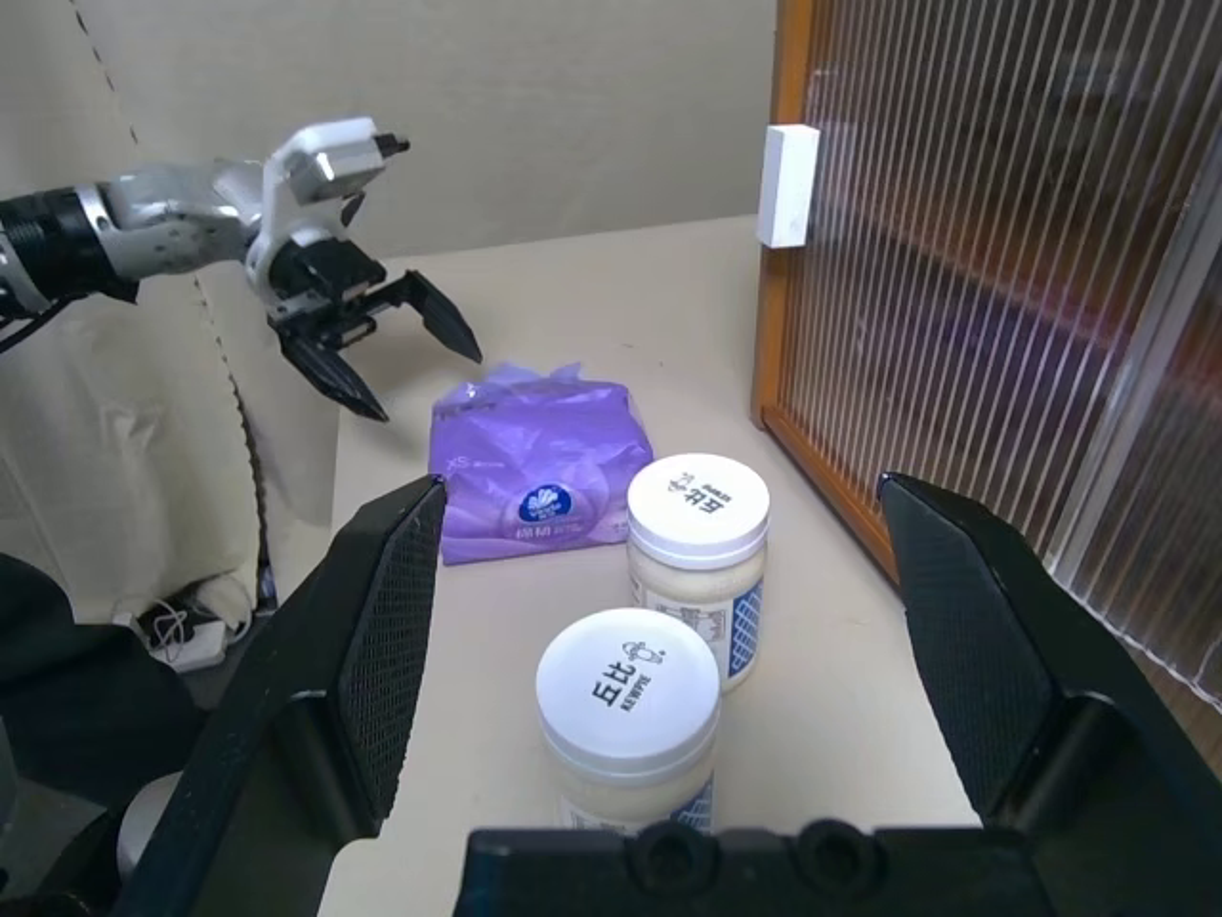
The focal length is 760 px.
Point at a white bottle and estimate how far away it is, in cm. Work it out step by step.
Pixel: (625, 679)
Endpoints: (541, 721), (716, 721)
Size in the image = 716 - 541 = 175 px
Real size ≈ 4.4 cm
Distance = focal length · real size / size in the image = 760 · 4.4 / 175 = 19.1 cm
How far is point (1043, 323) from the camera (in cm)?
22.4
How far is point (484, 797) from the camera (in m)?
0.264
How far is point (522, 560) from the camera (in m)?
0.363
